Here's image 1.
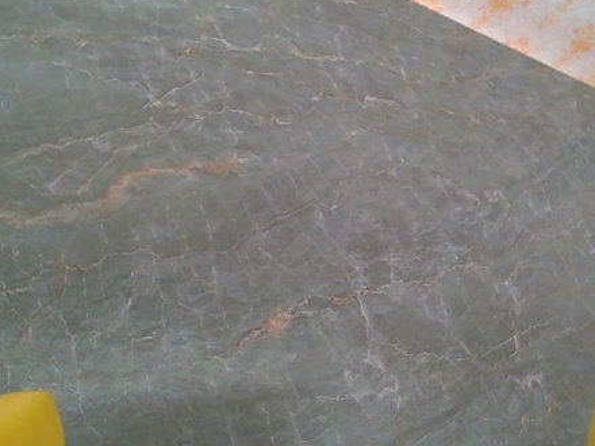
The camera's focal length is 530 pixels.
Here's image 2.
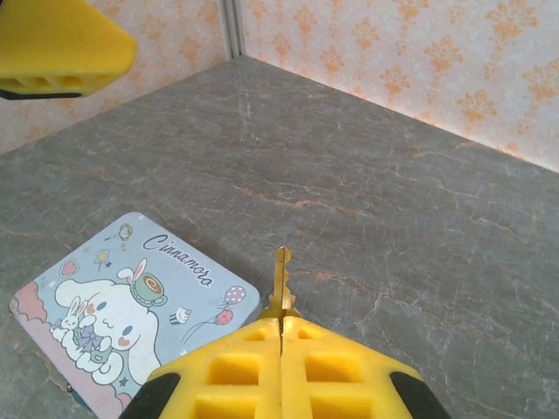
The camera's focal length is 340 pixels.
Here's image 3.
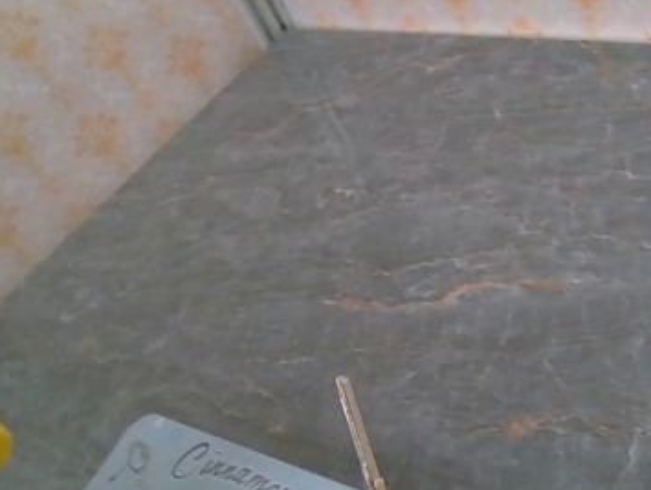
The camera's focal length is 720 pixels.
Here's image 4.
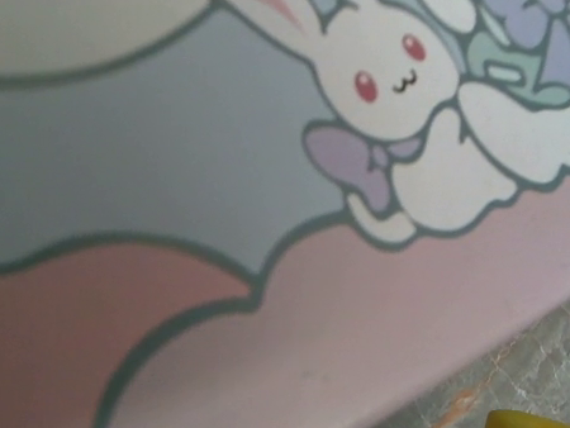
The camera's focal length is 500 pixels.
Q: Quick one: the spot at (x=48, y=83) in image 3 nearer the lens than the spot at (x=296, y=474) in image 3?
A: no
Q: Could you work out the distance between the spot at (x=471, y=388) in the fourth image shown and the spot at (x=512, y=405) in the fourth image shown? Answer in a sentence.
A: The Euclidean distance from the spot at (x=471, y=388) in the fourth image shown to the spot at (x=512, y=405) in the fourth image shown measures 1.6 cm.
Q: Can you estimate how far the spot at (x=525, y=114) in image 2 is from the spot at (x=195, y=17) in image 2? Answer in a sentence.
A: The segment joining the spot at (x=195, y=17) in image 2 and the spot at (x=525, y=114) in image 2 has a length of 66.9 cm.
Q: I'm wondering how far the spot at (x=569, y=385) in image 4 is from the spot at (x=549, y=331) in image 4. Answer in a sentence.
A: The 3D distance between the spot at (x=549, y=331) in image 4 and the spot at (x=569, y=385) in image 4 comes to 1.8 cm.
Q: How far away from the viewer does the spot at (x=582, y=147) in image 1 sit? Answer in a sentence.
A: The picture puts the spot at (x=582, y=147) in image 1 at a depth of 57.1 cm.
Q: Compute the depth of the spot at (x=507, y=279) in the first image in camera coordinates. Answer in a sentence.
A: Looking through the camera, the spot at (x=507, y=279) in the first image is about 41.4 cm away.
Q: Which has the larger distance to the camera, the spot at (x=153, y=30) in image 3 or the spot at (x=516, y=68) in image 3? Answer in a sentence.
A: Comparing the spot at (x=153, y=30) in image 3 with the spot at (x=516, y=68) in image 3, the object at greater depth is the spot at (x=153, y=30) in image 3.
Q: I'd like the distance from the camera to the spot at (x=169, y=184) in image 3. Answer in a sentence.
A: The spot at (x=169, y=184) in image 3 is at a depth of 74.4 cm.
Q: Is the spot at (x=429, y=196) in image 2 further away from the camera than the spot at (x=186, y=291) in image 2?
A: yes
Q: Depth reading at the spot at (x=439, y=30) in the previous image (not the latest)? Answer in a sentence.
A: The distance from the camera to the spot at (x=439, y=30) in the previous image (not the latest) is 75.3 cm.
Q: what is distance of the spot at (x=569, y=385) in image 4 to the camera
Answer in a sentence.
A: The camera sees the spot at (x=569, y=385) in image 4 at a depth of 14.5 cm.
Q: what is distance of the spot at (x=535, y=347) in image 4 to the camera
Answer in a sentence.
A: Measured from the camera, the spot at (x=535, y=347) in image 4 is 14.2 cm away.
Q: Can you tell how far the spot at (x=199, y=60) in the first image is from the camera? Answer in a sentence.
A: The range from the camera to the spot at (x=199, y=60) in the first image is 35.5 cm.
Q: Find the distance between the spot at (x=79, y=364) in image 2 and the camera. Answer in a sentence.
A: The spot at (x=79, y=364) in image 2 sits 23.6 cm from the camera.
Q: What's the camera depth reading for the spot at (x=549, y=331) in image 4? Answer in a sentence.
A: Along the camera's viewing axis, the spot at (x=549, y=331) in image 4 is 14.6 cm out.
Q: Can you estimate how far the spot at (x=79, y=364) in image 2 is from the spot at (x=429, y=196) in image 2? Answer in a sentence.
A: The actual distance between the spot at (x=429, y=196) in image 2 and the spot at (x=79, y=364) in image 2 is close to 40.8 cm.
